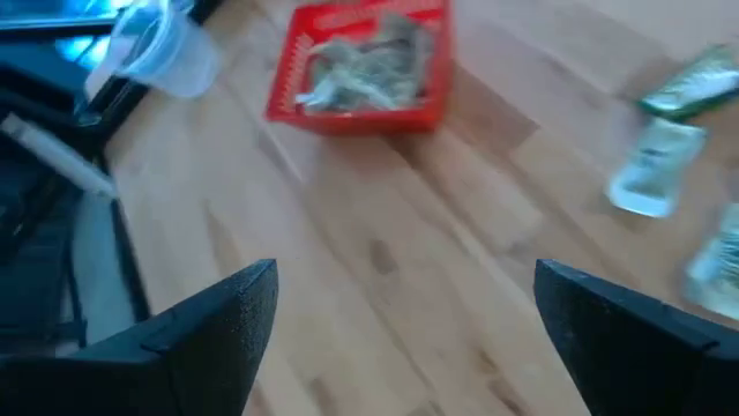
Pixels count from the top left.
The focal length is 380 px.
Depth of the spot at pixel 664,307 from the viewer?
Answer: The picture puts the spot at pixel 664,307 at a depth of 2.9 in.
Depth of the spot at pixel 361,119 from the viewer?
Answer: The picture puts the spot at pixel 361,119 at a depth of 11.2 in.
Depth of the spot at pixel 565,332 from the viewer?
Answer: The picture puts the spot at pixel 565,332 at a depth of 3.6 in.
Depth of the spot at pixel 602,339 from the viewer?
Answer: The picture puts the spot at pixel 602,339 at a depth of 3.1 in.
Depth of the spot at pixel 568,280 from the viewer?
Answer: The picture puts the spot at pixel 568,280 at a depth of 3.5 in.
